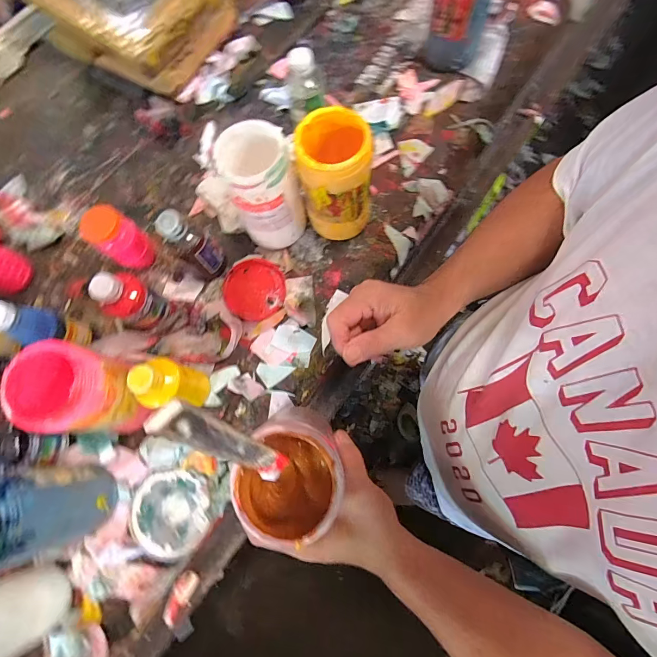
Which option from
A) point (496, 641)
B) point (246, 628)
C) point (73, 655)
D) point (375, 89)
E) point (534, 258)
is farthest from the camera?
point (246, 628)

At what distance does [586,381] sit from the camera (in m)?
0.266

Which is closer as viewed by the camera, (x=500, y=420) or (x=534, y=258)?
(x=500, y=420)

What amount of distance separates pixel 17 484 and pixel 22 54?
0.834m

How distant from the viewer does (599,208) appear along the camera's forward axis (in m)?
0.295

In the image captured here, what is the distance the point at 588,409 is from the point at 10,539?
52.8 cm

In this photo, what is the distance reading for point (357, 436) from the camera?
4.737 ft

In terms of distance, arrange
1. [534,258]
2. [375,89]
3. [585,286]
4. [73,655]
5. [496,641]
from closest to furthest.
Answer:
1. [585,286]
2. [496,641]
3. [534,258]
4. [73,655]
5. [375,89]

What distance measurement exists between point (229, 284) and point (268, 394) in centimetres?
18.0

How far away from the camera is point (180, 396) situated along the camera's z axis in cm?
47.7

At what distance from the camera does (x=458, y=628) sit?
320 mm

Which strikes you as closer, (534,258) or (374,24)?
(534,258)

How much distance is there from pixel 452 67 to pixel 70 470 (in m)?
0.861

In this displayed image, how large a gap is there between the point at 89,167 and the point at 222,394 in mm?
501

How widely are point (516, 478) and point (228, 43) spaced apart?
82.8 cm

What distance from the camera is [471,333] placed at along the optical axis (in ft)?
1.408

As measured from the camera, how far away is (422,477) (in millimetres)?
779

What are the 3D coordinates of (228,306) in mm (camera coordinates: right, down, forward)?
(-152, -34, 565)

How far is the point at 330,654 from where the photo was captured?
60.03 inches

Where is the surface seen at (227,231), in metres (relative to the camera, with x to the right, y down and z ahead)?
(-0.164, -0.158, 0.601)

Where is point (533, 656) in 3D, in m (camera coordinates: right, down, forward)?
(0.170, 0.271, 0.306)

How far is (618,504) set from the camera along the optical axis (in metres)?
0.250

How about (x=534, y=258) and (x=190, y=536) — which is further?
(x=190, y=536)
